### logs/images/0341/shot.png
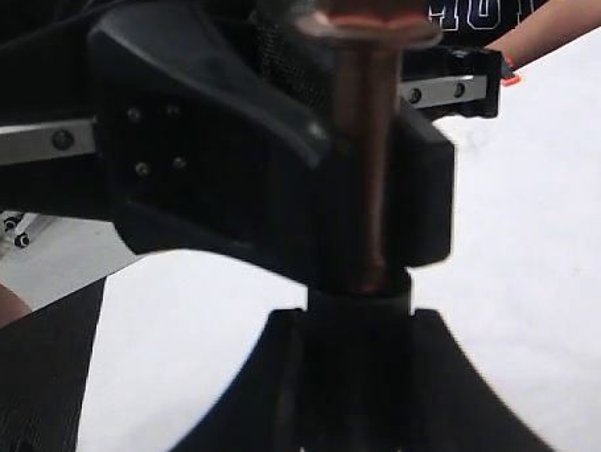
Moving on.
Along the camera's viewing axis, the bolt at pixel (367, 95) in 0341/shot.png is 0.093 meters out.
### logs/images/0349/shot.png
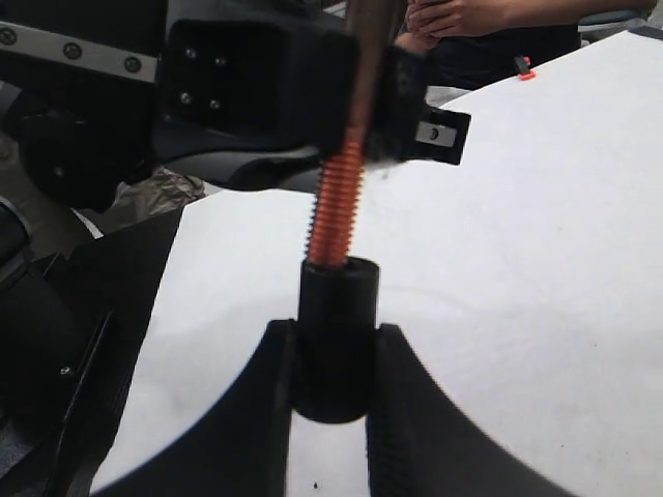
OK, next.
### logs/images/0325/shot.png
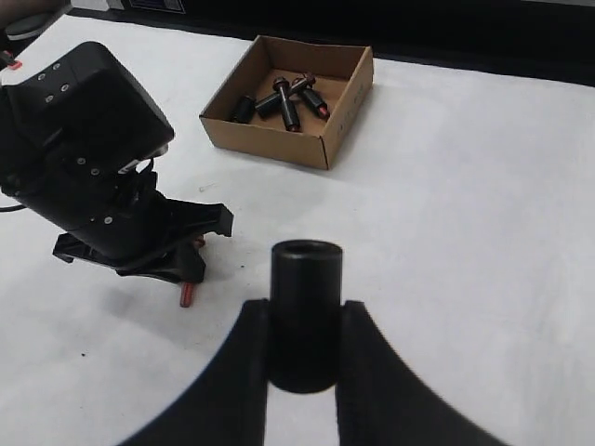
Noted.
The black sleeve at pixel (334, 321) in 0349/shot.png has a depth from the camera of 0.104 meters.
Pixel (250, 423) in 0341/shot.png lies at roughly 0.082 meters from the camera.
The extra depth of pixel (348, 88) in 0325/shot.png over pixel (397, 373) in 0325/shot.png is 0.421 meters.
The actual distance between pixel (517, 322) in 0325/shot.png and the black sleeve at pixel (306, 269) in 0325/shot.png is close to 0.332 meters.
